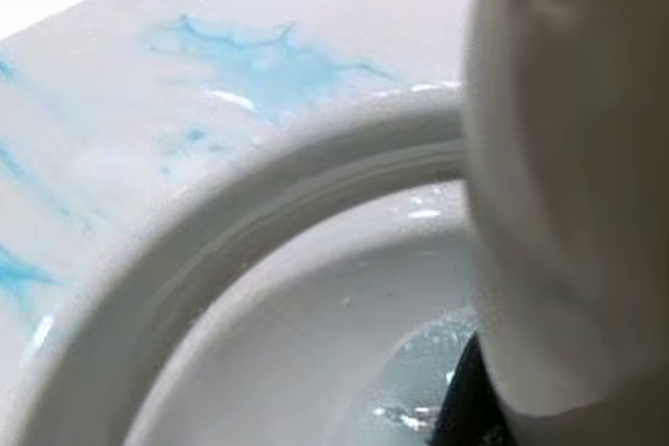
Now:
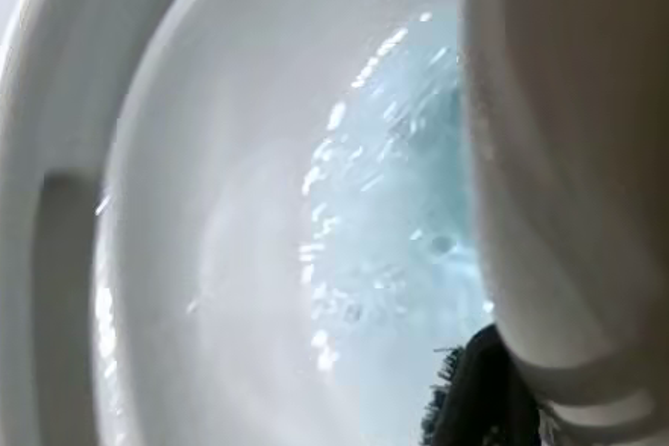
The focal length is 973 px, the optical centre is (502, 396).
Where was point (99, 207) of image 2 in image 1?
out of view
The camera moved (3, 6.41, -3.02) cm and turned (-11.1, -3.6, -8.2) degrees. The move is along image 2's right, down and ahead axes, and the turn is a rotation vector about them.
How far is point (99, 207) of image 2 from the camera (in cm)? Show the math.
Same point in image 1: out of view, so can't triangulate
Depth ≈ 36.9 cm
